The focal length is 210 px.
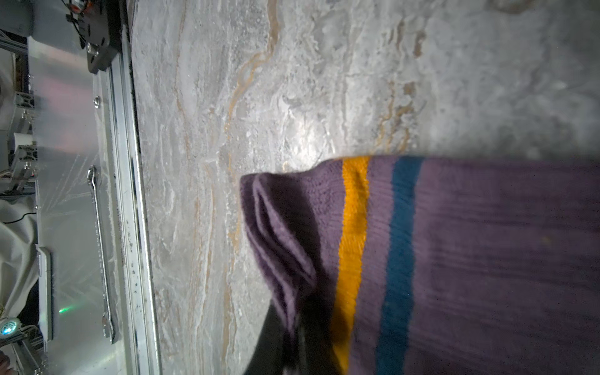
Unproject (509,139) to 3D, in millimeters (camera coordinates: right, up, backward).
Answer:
(65, 12, -62)

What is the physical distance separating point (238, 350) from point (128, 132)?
0.208 metres

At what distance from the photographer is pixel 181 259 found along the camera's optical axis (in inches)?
6.33

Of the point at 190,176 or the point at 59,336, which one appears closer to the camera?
the point at 190,176

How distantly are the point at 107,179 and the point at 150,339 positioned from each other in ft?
0.520

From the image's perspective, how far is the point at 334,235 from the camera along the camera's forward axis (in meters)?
0.084

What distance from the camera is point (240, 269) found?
12.5 centimetres

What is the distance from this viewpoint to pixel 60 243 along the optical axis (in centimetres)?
35.6

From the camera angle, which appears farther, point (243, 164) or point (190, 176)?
point (190, 176)

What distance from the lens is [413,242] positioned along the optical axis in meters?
0.068

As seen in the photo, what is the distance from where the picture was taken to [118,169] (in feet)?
0.728

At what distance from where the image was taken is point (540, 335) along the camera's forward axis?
55 mm

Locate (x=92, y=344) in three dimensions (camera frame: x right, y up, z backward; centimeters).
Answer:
(-25.2, -19.4, -26.9)

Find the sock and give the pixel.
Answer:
[487,259]

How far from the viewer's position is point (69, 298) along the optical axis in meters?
0.329

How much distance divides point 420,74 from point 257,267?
0.112m

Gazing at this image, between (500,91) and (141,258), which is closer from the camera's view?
(500,91)
